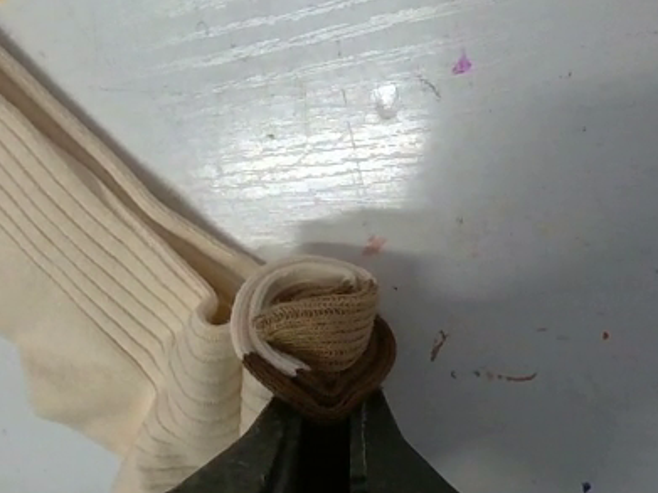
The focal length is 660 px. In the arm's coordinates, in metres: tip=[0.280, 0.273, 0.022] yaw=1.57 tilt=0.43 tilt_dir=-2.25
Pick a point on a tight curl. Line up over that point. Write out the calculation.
Tight curl: at (318, 342)
Where the gripper would land: (351, 363)
Offset right in the picture ~ 0.002 m
Offset up in the picture ~ 0.021 m
Picture right, in the arm's axes = (cos(yaw), sin(yaw)) = (cos(1.57), sin(1.57)) = (0.001, 1.000)
Picture up, in the arm's axes = (-sin(yaw), cos(yaw)) = (-1.000, 0.001)
Move = offset right * picture right + offset up * picture up = 0.002 * (0.001, 1.000) + 0.021 * (-1.000, 0.001) = (-0.021, 0.002) m
Target = tip + move = (0.280, 0.273) + (-0.021, 0.002) = (0.259, 0.275) m
Length of the move = sqrt((-0.021)**2 + 0.002**2) = 0.021 m
Lined up already (within 0.02 m)? 0.021 >= 0.02, so no
